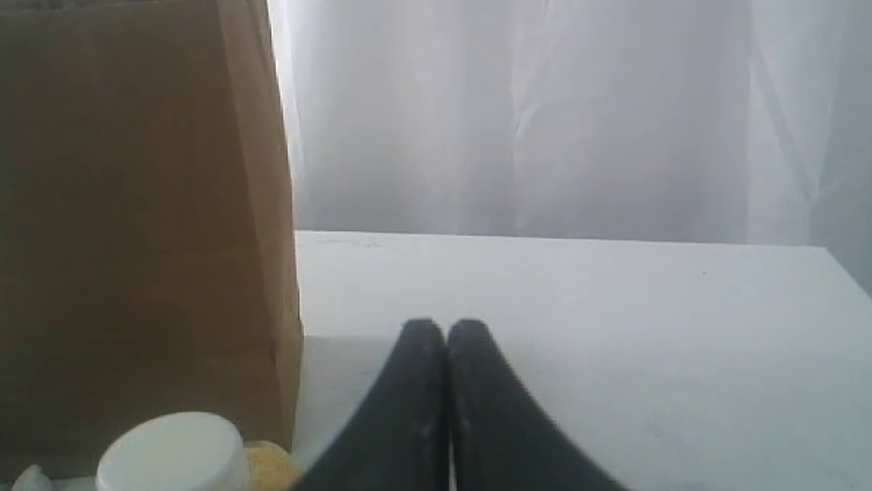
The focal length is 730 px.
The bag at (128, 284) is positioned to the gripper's left.
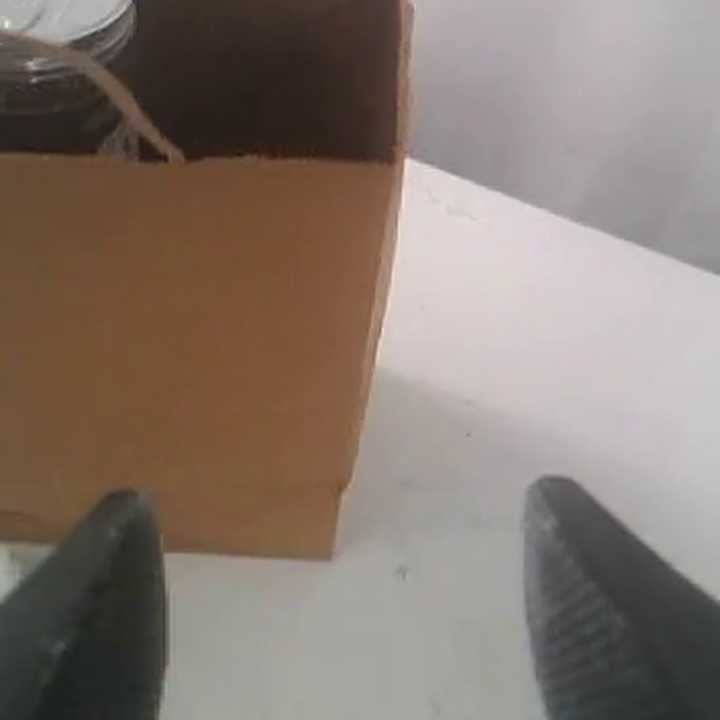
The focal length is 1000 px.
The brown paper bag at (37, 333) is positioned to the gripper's left.
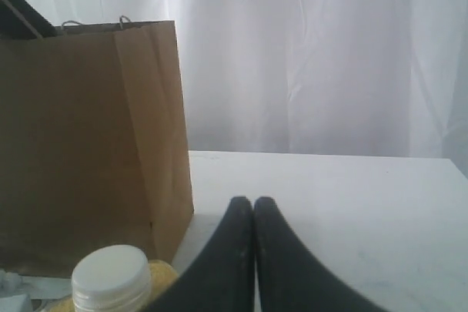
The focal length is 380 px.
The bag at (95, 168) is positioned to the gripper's left.
